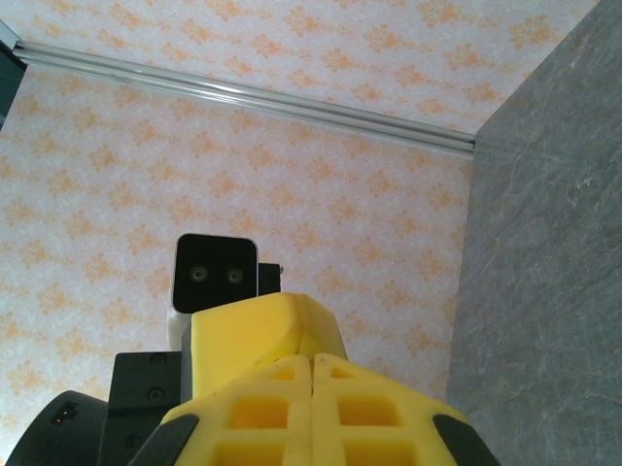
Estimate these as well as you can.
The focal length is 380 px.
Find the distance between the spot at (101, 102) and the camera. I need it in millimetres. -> 787 millimetres.
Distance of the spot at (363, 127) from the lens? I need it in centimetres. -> 77.4 centimetres.
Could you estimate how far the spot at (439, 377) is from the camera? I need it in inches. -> 27.0 inches.
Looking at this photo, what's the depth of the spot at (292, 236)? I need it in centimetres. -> 73.9 centimetres.
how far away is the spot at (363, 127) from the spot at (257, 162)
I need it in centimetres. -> 22.9 centimetres.
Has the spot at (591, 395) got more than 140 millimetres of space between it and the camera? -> Yep.
